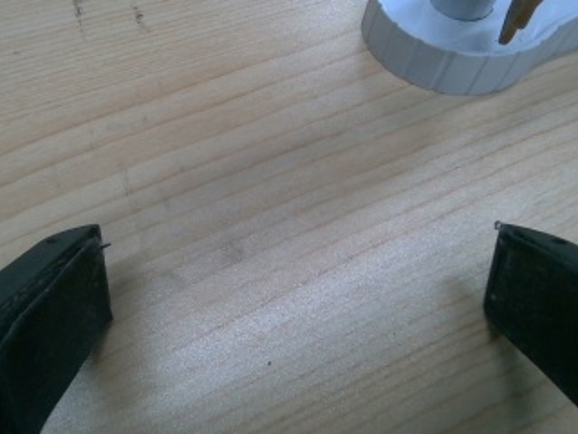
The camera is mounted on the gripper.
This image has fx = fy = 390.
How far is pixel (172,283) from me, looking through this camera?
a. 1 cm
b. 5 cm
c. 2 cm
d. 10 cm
d
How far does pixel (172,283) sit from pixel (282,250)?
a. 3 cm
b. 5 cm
a
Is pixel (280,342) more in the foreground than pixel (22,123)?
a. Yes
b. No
a
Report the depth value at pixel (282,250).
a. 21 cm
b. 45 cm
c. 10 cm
c
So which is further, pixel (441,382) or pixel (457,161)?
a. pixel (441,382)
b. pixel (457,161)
b
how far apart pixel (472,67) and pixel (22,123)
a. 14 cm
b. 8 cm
a
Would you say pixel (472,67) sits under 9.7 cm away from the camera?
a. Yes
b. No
b
